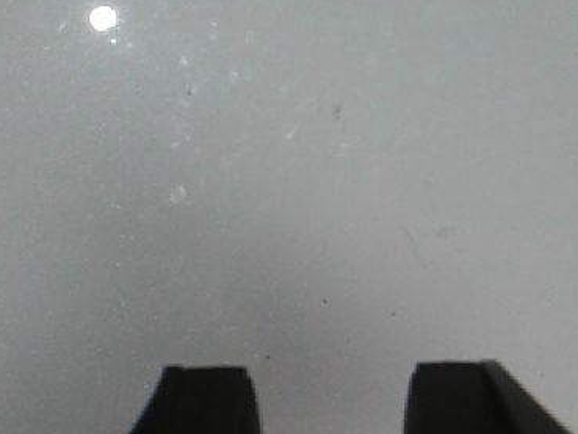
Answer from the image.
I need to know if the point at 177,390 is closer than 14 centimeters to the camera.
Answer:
yes
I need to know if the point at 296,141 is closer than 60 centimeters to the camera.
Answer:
yes
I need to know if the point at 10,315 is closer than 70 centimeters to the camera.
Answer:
yes
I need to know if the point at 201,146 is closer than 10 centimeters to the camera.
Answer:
no
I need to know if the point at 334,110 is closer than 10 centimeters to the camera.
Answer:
no
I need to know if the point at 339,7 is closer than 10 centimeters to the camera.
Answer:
no
